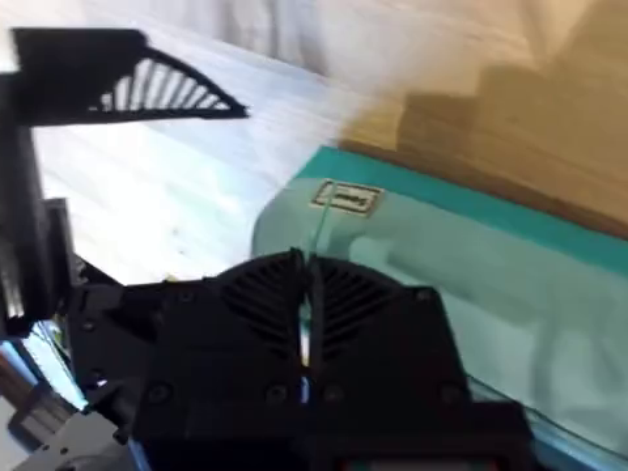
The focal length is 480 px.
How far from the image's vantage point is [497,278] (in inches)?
7.96

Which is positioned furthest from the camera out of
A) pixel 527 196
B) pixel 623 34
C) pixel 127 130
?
pixel 127 130

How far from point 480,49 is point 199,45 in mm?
173

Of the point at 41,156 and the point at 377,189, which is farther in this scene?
the point at 41,156

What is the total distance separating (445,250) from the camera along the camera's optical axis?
215 mm

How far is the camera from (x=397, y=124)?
0.254m

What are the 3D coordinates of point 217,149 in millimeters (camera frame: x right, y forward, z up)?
(-70, 346, 63)

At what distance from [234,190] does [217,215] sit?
1.68 inches

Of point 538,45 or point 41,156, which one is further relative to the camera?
point 41,156

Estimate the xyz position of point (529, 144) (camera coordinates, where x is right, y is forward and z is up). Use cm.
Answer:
(9.9, 22.2, 4.2)

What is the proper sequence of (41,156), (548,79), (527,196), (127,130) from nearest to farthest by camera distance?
(548,79), (527,196), (127,130), (41,156)

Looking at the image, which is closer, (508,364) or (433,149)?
(508,364)

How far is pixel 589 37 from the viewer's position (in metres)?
0.186

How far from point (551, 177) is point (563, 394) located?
0.318 feet

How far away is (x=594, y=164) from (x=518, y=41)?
63mm

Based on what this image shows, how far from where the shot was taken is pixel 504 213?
0.751ft

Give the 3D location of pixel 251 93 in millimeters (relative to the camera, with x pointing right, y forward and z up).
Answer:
(-39, 296, 89)

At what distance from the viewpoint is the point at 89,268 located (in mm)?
632

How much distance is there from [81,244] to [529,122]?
0.543m

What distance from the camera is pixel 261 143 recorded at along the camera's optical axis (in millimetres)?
317

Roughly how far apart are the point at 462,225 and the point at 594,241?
57 mm

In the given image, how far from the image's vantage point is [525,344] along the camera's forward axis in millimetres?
194

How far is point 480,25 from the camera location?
0.667 feet
